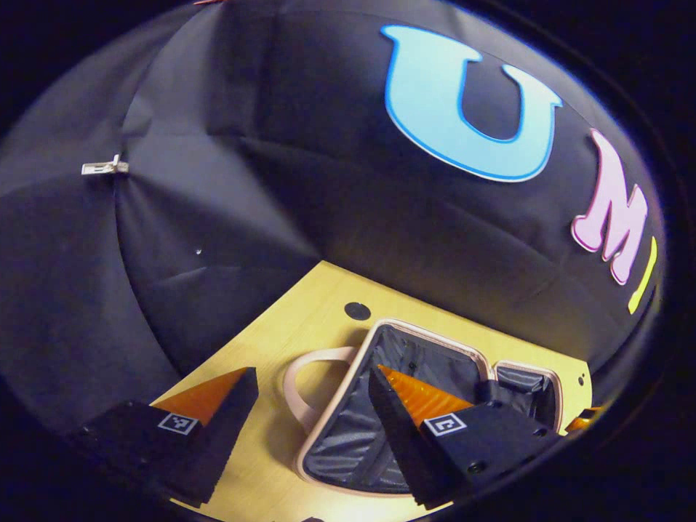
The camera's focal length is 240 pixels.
Any idea how far the surface at (376, 135) is from the handle located at (305, 381)?
(A) 430 mm (B) 305 mm
-> (A) 430 mm
Depth to the handle located at (305, 381), please.
(A) 173 mm (B) 289 mm
-> (B) 289 mm
farther from camera: the suitcase located at (359, 428) or the surface at (376, 135)?
(A) the surface at (376, 135) (B) the suitcase located at (359, 428)
-> (A) the surface at (376, 135)
Q: distance between the surface at (419, 243) and the suitcase located at (359, 428)?
(A) 362 mm (B) 1221 mm (C) 2243 mm (D) 665 mm
-> (A) 362 mm
So how far away from us is the surface at (173, 376) in this picture?
(A) 340 mm (B) 512 mm
-> (A) 340 mm
How much distance separates the camera from the surface at (350, 412)?
(A) 129 mm (B) 219 mm
-> (B) 219 mm
Give me the direct distance from the surface at (473, 134) to the surface at (323, 252).
(A) 858 mm (B) 432 mm
-> (B) 432 mm
Of the two, the surface at (473, 134) and the surface at (323, 252), which one is farther back?
(A) the surface at (473, 134) (B) the surface at (323, 252)
-> (B) the surface at (323, 252)
